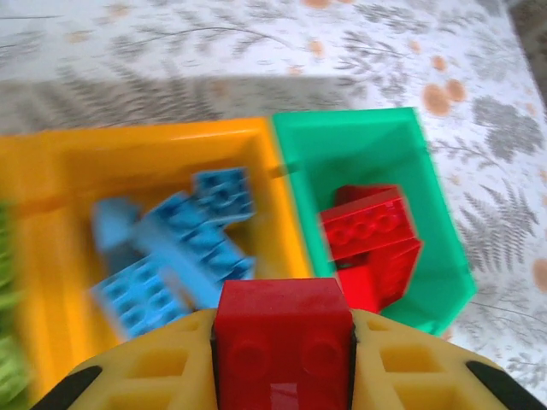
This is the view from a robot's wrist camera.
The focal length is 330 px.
Which is the closer of the two, the surface at (303,103) or the surface at (459,125)? Answer in a sentence.
The surface at (303,103) is in front.
what depth is the surface at (7,170) at
Answer in a sentence.
The depth is 14.2 cm.
Given the red lego at (282,320) and the surface at (409,182), return the one closer to the camera. Tell me briefly.
The red lego at (282,320), it seems.
I want to know how far the surface at (191,154) is from the camera. Answer in a sentence.
I'd estimate 18.8 cm.
Estimate the camera's range to the surface at (284,372). Tell me briefly.
Looks like 7.3 cm.
What is the Euclidean distance between the red lego at (282,320) and the surface at (14,315)? Tell me briefly.
Looks like 17.0 cm.
What is the distance between the camera and the surface at (14,315)? Answer in a sentence.
The surface at (14,315) sits about 16.9 cm away.
